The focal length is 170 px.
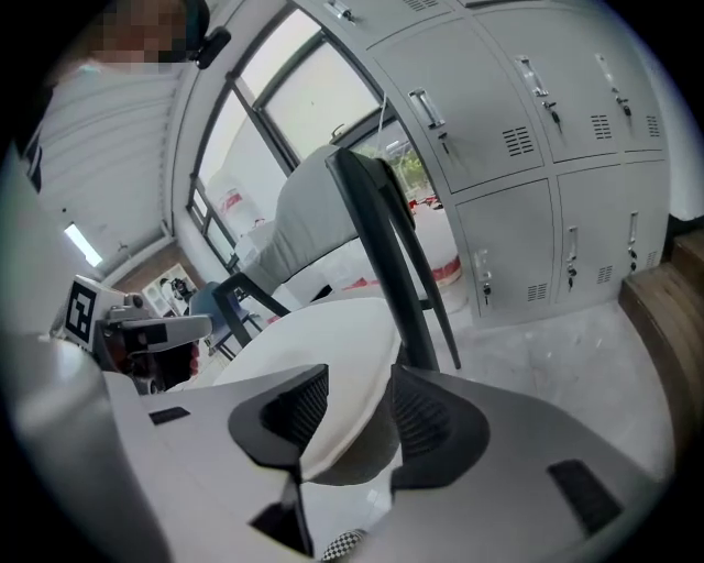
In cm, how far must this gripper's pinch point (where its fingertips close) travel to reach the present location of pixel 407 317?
6.1

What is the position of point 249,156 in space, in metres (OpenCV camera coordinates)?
(-1.100, -1.303, 1.312)

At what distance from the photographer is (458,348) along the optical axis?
57.9 centimetres

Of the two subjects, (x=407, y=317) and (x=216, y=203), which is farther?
(x=216, y=203)

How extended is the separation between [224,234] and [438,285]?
9.599 ft

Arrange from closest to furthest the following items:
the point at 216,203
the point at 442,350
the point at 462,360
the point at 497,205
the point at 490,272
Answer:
the point at 497,205 → the point at 490,272 → the point at 462,360 → the point at 442,350 → the point at 216,203

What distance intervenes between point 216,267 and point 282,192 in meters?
3.305

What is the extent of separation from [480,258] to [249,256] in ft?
4.280

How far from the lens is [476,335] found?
567 millimetres

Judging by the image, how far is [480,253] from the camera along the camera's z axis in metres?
0.418

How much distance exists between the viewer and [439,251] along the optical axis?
0.638 m

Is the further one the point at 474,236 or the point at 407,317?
the point at 474,236

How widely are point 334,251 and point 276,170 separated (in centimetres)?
113.1

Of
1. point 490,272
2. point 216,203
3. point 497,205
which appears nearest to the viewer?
point 497,205

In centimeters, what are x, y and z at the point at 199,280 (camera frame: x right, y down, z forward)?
(-355.1, -2.1, 298.5)

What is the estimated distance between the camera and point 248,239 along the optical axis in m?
0.967

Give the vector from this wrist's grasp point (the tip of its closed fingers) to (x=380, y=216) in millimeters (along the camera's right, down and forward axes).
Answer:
(24, -99, 4)

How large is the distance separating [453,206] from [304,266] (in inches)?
18.82

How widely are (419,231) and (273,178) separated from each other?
1522 millimetres

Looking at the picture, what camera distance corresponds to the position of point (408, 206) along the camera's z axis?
8.35 inches

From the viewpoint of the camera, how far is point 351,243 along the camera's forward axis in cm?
88.6

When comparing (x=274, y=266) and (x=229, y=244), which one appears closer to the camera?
(x=274, y=266)

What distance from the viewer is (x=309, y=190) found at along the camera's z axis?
431 millimetres

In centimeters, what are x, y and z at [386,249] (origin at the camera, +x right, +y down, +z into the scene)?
(2.2, -2.3, 11.5)

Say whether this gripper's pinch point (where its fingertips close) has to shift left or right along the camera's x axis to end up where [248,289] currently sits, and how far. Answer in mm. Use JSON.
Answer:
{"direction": "left", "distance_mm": 317}

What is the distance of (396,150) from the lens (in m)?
0.968

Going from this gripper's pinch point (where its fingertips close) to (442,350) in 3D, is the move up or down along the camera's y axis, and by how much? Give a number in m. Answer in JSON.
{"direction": "down", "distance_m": 0.229}
